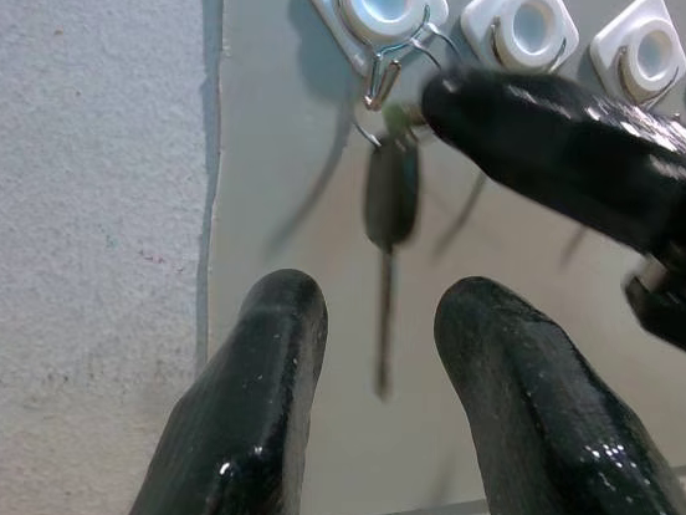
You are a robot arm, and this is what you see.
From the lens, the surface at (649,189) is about 0.10 m away.
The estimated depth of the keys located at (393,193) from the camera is 0.16 m.
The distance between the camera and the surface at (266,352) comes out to 0.07 m.
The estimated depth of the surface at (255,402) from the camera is 0.06 m.
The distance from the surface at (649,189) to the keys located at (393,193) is 0.07 m.
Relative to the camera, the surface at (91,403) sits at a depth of 0.16 m.
